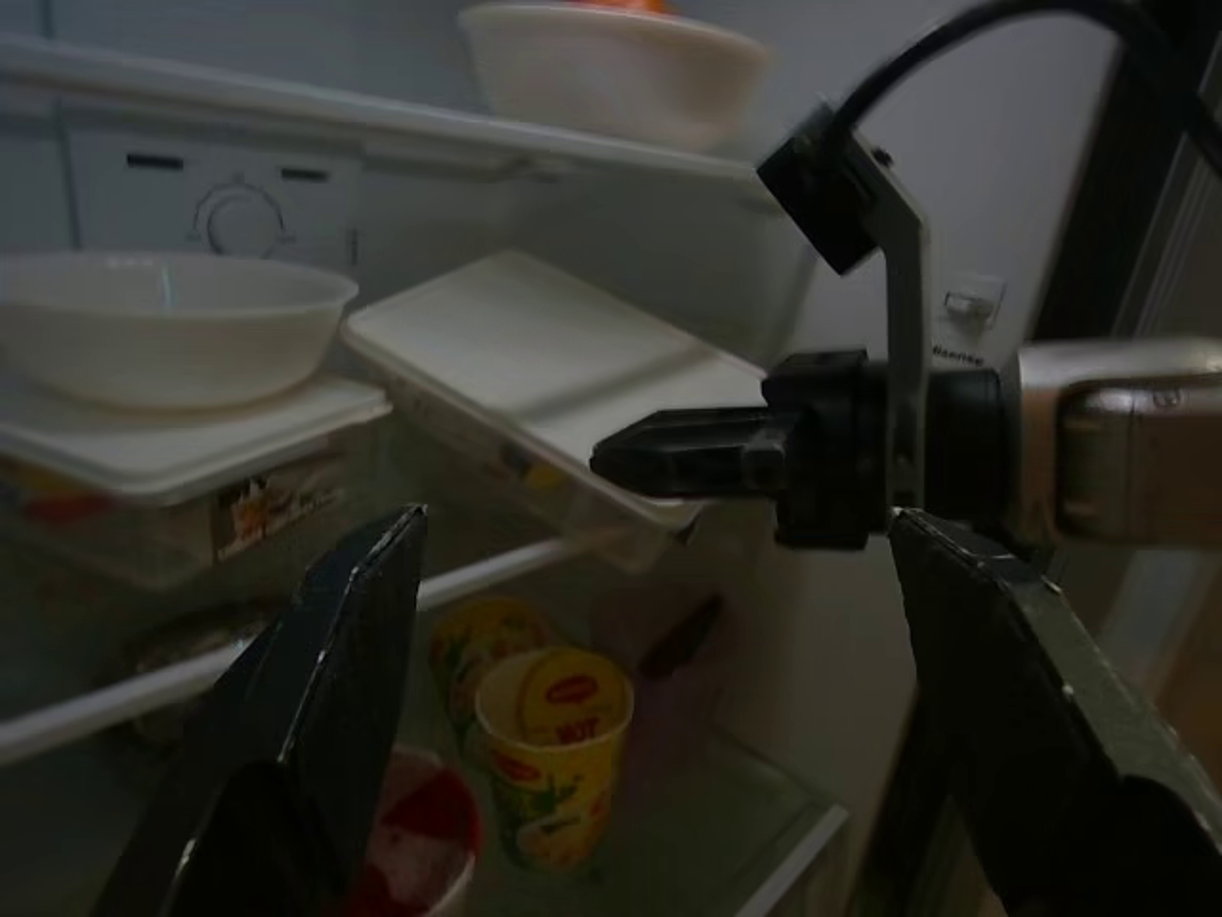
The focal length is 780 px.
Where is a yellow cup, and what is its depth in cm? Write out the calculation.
Pixel: (554, 784)
Edges: (544, 650), (584, 858)
Span in the image = sqrt((584 - 544)^2 + (858 - 650)^2) = 212 px
Physical span: about 11.6 cm
Depth = focal length * physical span / span in the image = 780 * 11.6 / 212 = 42.7 cm
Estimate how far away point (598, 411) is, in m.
0.38
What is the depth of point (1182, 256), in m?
0.35
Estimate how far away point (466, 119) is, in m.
0.29
